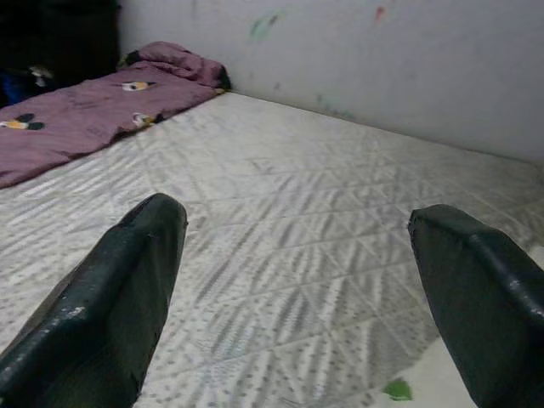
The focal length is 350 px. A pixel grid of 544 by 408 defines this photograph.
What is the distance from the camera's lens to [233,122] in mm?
1204

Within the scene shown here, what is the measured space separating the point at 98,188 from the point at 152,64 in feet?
2.896

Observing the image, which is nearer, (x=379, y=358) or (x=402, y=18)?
(x=379, y=358)

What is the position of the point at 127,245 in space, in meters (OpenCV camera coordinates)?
(-0.029, 0.009, 0.069)

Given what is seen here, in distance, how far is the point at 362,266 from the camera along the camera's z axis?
0.680m

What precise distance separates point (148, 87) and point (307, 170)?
2.444 feet

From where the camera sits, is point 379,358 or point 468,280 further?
point 379,358

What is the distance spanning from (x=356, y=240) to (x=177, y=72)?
42.84 inches

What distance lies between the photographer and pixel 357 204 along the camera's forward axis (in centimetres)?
86.4

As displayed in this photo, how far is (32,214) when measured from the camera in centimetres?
69.6

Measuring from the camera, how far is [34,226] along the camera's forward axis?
668 mm

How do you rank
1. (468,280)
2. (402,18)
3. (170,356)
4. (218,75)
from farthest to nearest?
(218,75)
(402,18)
(170,356)
(468,280)

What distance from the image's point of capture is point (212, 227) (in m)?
0.721

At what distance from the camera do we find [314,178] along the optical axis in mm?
948

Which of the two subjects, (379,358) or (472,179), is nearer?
(379,358)

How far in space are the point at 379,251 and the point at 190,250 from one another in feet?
1.261

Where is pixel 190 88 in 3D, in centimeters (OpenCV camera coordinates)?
(-31.6, -43.5, 134.6)

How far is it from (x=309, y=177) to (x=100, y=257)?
89.6cm

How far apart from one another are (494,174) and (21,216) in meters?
1.279

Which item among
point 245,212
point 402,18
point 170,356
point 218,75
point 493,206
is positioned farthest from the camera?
point 218,75

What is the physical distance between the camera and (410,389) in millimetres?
370

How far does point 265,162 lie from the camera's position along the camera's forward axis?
0.984m

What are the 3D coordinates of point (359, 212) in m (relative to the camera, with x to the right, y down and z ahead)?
(0.208, 0.026, 0.836)
